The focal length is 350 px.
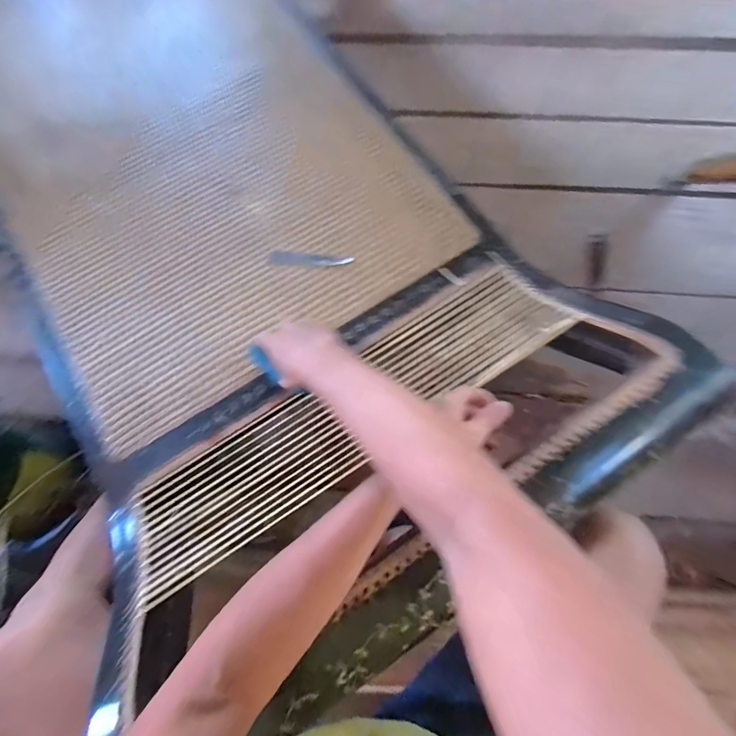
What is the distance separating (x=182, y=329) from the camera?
583 mm

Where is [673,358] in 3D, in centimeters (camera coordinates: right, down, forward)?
(35.0, -1.1, 40.4)

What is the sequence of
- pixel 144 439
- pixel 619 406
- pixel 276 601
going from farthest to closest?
pixel 144 439, pixel 619 406, pixel 276 601

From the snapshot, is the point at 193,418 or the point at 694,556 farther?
the point at 694,556

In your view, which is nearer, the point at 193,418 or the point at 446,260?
the point at 193,418

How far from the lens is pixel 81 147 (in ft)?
3.55

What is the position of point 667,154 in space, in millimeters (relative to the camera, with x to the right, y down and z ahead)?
(870, -619, 1027)

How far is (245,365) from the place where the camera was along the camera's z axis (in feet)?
1.83

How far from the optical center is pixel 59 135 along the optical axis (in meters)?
1.02

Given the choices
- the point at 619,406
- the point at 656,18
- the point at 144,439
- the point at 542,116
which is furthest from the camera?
the point at 542,116

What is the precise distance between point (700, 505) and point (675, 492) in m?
0.05

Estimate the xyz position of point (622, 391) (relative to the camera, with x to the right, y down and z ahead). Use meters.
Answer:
(0.283, 0.026, 0.392)

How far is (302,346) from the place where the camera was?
40.3 cm

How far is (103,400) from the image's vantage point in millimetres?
554

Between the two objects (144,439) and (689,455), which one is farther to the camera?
(689,455)

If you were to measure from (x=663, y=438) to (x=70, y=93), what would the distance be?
1.59 m

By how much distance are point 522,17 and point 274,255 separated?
109.3 cm

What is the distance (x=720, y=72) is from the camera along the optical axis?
2.894 feet

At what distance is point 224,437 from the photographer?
0.54 meters

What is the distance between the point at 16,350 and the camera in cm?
109.9

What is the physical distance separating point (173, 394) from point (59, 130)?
3.392ft

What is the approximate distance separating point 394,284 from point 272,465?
0.35 metres

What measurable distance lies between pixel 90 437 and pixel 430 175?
2.335ft
